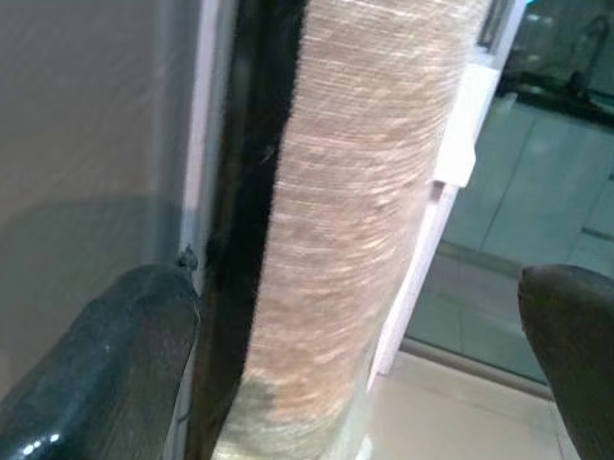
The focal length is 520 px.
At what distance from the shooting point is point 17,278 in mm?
117

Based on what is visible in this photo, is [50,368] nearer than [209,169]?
Yes

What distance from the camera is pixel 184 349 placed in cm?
9.4

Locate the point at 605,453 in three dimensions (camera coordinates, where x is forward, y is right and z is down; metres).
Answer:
(0.073, 0.043, 0.032)

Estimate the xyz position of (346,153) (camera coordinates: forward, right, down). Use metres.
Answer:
(0.092, 0.007, -0.014)

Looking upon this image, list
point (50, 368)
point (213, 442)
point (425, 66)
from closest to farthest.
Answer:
point (50, 368) < point (425, 66) < point (213, 442)

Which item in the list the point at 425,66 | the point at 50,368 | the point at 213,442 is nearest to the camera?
the point at 50,368

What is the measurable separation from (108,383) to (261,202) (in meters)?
0.04

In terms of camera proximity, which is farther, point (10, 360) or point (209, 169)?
point (10, 360)

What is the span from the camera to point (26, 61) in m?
0.09

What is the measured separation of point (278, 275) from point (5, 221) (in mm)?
61

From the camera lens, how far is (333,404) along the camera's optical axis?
131mm

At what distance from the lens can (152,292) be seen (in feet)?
0.28

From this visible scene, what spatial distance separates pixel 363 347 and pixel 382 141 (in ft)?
0.19

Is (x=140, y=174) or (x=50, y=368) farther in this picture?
(x=140, y=174)

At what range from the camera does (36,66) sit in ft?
0.30

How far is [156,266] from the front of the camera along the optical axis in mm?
95

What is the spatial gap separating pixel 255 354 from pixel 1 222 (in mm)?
62

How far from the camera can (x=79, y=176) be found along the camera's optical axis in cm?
10.3

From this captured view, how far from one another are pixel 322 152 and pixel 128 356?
46 mm

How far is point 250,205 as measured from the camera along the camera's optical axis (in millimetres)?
96

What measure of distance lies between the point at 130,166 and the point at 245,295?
0.111ft

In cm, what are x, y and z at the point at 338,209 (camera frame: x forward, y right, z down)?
(9.8, 0.6, -0.4)
